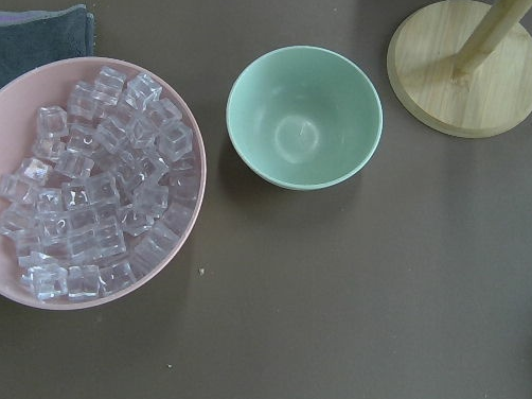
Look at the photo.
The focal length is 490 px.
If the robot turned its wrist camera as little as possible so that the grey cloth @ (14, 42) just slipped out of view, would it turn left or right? Right
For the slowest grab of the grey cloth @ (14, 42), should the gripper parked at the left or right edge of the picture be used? Right
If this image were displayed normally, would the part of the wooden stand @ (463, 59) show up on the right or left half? Right
